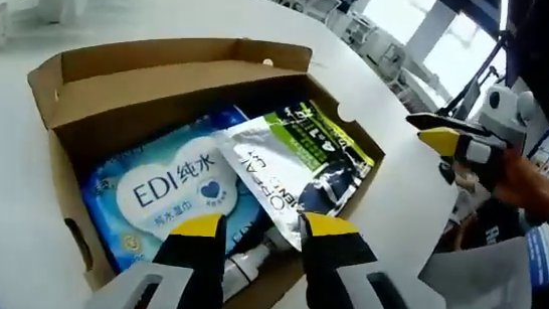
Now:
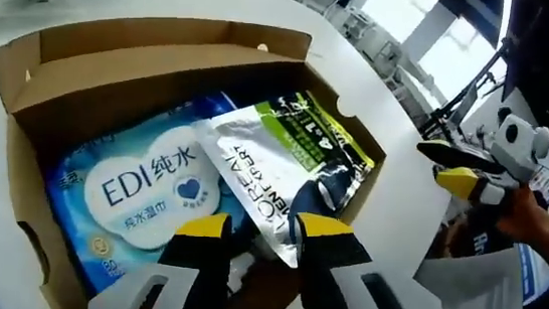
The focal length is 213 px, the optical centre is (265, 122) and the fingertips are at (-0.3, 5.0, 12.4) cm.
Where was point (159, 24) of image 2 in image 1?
[169, 45]
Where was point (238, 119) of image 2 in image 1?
[251, 128]
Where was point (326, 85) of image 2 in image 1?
[327, 93]
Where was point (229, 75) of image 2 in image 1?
[240, 90]
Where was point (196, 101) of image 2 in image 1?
[213, 114]
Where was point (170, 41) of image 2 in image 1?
[181, 60]
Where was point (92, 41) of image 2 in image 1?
[109, 62]
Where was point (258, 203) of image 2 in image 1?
[270, 198]
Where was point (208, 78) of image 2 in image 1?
[223, 93]
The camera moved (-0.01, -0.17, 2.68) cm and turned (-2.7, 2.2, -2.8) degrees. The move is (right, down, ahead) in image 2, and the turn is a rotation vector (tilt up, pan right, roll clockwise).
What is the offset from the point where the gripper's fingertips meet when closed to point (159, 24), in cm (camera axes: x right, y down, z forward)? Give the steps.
In image 1: (169, 45)
Lens distortion: too large to triangulate
Depth ≈ 23.8 cm
Right of the camera ≈ -14.2 cm
Down from the camera ≈ -13.0 cm
Offset = (right, down, depth) − fingertips = (-14.2, -13.0, 23.8) − (-0.3, 5.0, 12.4) = (-13.9, -18.0, 11.4) cm
Is that point where the fingertips would close? no
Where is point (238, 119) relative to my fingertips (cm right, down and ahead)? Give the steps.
In image 1: (251, 128)
Lens distortion: small
Without the rotation = (251, 128) rotated by (2.7, -2.2, 2.8) degrees = (243, 117)
Disparity in x = 243 − 238 = 5 px, too small to triangulate
Depth ≈ 16.6 cm
Right of the camera = (x − centre x) × depth ÷ focal length = (238 − 265) × 16.6 ÷ 213 = -2.1 cm
Down from the camera = (y − centre y) × depth ÷ focal length = (119 − 122) × 16.6 ÷ 213 = -0.2 cm
Offset = (right, down, depth) − fingertips = (-2.1, -0.2, 16.6) − (-0.3, 5.0, 12.4) = (-1.8, -5.2, 4.2) cm
Is that point where the fingertips would close? no
